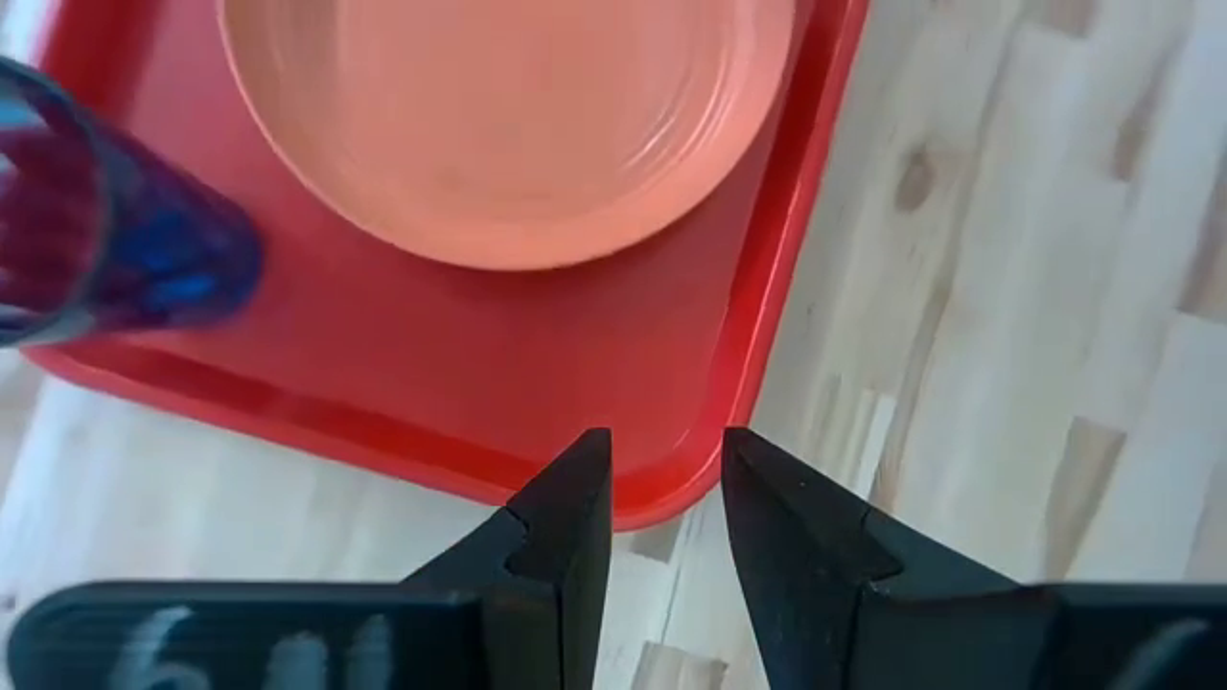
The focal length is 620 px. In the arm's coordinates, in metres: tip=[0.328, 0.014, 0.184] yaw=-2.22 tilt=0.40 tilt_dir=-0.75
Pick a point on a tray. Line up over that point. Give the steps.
Tray: at (407, 365)
Going straight down, the gripper lands at: (623, 408)
Offset right in the image ≈ -0.105 m
Offset up in the image ≈ 0.021 m
Image right, in the arm's axes = (cos(yaw), sin(yaw)) = (cos(-2.22), sin(-2.22)) = (-0.605, -0.797)
Image up, in the arm's axes = (-sin(yaw), cos(yaw)) = (0.797, -0.605)
Move = offset right × image right + offset up × image up = -0.105 × (-0.605, -0.797) + 0.021 × (0.797, -0.605) = (0.080, 0.071) m
Goal = tip + move = (0.328, 0.014) + (0.080, 0.071) = (0.408, 0.085) m
Length of the move = √(0.080² + 0.071²) = 0.107 m
Lined up before moving (within 0.02 m)? 0.107 ≥ 0.02, so no
